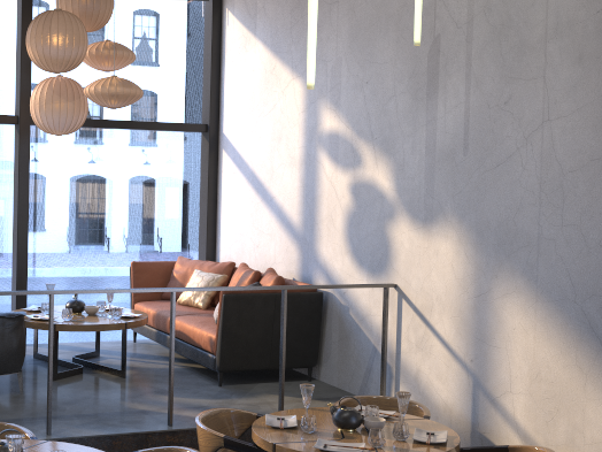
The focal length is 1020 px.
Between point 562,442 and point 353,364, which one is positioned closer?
point 562,442

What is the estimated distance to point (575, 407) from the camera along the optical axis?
547cm

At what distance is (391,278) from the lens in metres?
7.02

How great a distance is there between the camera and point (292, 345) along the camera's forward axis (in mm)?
7686

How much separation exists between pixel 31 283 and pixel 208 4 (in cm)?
1169

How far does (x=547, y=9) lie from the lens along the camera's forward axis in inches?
223

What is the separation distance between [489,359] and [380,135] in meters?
1.84

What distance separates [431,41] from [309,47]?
2.13 metres

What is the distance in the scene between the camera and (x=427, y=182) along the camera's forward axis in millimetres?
6636

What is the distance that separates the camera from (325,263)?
7.82m

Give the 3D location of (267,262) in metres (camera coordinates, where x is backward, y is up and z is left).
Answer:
(-8.73, -0.31, 0.29)

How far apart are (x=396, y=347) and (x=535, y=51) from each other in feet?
7.38

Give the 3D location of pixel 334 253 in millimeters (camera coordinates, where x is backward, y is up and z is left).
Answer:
(-7700, -206, -249)

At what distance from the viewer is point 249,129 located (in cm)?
906

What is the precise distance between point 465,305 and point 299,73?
9.08ft

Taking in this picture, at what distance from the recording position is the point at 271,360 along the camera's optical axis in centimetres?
763

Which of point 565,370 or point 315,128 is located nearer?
point 565,370

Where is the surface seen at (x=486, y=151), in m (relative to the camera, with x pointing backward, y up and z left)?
(-6.11, 0.44, -1.08)

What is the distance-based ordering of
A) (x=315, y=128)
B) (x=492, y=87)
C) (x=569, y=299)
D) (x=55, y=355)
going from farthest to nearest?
1. (x=315, y=128)
2. (x=55, y=355)
3. (x=492, y=87)
4. (x=569, y=299)

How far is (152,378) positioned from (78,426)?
153 centimetres

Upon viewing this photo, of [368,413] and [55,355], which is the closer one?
[368,413]

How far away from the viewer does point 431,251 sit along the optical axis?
660 centimetres

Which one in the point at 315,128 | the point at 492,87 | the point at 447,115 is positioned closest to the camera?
the point at 492,87
